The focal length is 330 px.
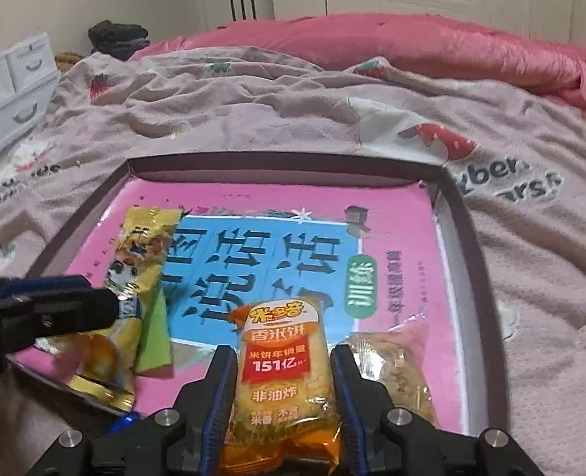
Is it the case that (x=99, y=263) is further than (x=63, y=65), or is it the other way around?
(x=63, y=65)

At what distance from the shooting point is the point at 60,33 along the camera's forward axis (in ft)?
4.345

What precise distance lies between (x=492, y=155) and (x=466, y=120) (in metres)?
0.125

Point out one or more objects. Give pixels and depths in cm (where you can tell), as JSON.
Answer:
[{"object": "orange rice-cracker pack", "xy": [282, 377], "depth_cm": 11.1}, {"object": "strawberry-print blanket", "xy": [237, 119], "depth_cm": 38.0}, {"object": "blanket stand white drawer units", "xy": [6, 83]}, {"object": "tray", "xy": [466, 237], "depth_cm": 19.9}, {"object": "pink quilt", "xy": [450, 50], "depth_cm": 54.2}]

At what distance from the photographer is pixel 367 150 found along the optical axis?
32.6cm

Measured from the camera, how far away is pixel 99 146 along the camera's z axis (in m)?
0.366

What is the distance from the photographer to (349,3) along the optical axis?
77.63 inches

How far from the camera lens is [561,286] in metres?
0.176

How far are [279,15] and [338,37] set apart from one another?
206.9 cm

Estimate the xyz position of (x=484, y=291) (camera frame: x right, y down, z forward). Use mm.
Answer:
(108, 28, 160)

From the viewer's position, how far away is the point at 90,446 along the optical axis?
0.059 m

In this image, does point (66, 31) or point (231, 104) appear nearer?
point (231, 104)

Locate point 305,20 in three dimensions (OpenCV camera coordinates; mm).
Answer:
(34, -540, 684)

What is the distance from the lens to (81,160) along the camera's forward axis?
356mm

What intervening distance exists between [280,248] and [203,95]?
33.3 cm

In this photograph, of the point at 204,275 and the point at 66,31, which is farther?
the point at 66,31

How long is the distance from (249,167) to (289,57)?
38.3 cm

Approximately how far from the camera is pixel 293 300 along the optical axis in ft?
0.505
